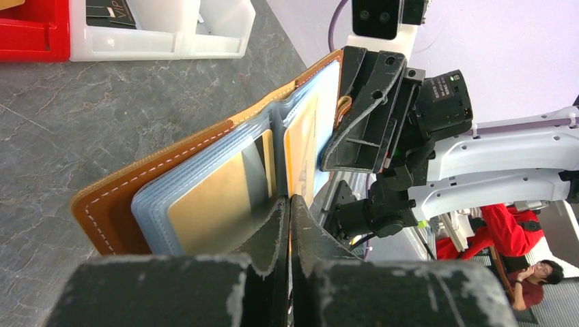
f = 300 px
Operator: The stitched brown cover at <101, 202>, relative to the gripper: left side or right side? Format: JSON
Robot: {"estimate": "left"}
